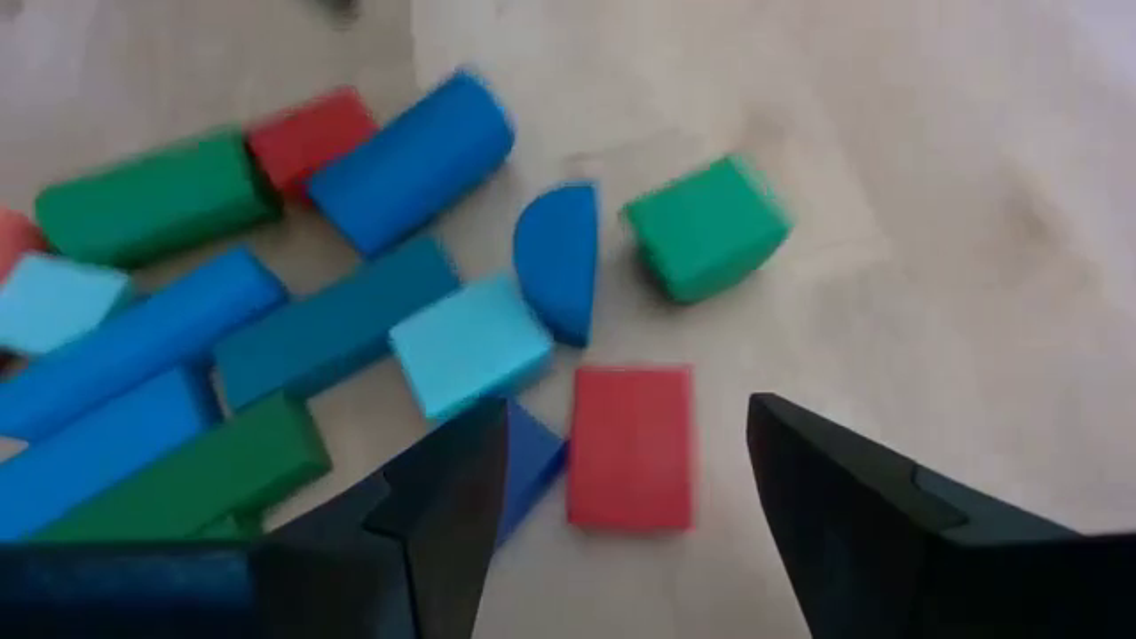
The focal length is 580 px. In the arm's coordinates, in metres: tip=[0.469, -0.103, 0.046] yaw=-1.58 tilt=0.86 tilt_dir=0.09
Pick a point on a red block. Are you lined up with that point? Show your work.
Red block: at (629, 448)
Where the gripper would land, going straight down: (631, 457)
Error right in the picture ≈ 0.000 m
Error up in the picture ≈ 0.002 m
Picture right, in the arm's axes = (cos(yaw), sin(yaw)) = (cos(-1.58), sin(-1.58)) = (-0.009, -1.000)
Picture up, in the arm's axes = (-sin(yaw), cos(yaw)) = (1.000, -0.009)
Move = error right × picture right + error up × picture up = 0.000 × (-0.009, -1.000) + 0.002 × (1.000, -0.009) = (0.002, 0.000) m
Target = tip + move = (0.469, -0.103) + (0.002, 0.000) = (0.471, -0.103) m
Length of the move = √(0.002² + 0.000²) = 0.002 m
Lined up (within 0.02 m)? 0.002 < 0.02, so yes
